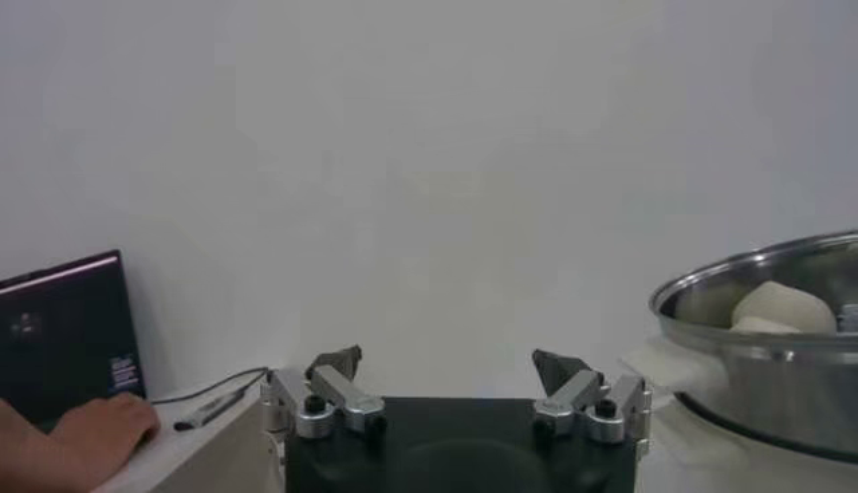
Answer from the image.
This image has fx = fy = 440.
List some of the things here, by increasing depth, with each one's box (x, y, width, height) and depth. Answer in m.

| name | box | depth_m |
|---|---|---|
| silver metal pot | [650, 230, 208, 232] | 0.263 |
| gray pen | [173, 390, 72, 41] | 0.527 |
| black laptop | [0, 251, 145, 179] | 0.730 |

